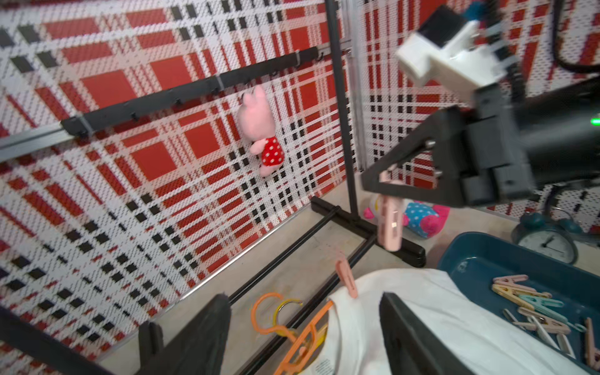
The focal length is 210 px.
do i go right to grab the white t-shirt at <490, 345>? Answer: Yes.
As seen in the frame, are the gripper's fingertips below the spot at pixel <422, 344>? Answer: No.
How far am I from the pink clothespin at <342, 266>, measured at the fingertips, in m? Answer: I'd put it at 0.255 m.
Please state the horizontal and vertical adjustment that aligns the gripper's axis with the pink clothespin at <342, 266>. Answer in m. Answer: The gripper should go 0.062 m right and 0.169 m down.
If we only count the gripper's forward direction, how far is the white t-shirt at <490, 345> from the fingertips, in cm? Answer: 7.3 cm forward.
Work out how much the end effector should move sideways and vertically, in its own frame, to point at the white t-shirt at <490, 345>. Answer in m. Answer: Aligning the claw with the white t-shirt at <490, 345> in the gripper's frame takes 0.213 m right and 0.172 m down.
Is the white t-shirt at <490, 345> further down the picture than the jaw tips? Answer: Yes.
